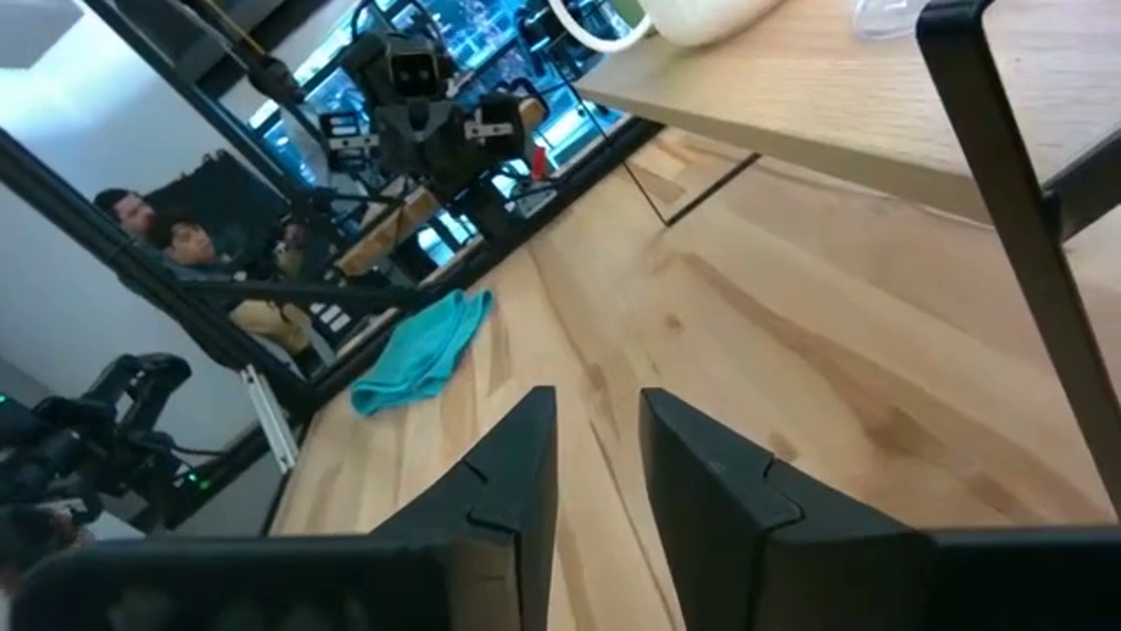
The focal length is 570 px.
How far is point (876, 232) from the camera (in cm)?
33.0
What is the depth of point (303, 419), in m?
0.767
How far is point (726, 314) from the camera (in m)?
0.365
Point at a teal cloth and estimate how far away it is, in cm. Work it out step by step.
Pixel: (407, 377)
Edge pixels: (379, 411), (466, 295)
Apparent size = √((466 - 379)² + (411 - 295)²) = 145 px
Physical size ≈ 16.4 cm
Depth = focal length × physical size / apparent size = 570 × 16.4 / 145 = 64.5 cm
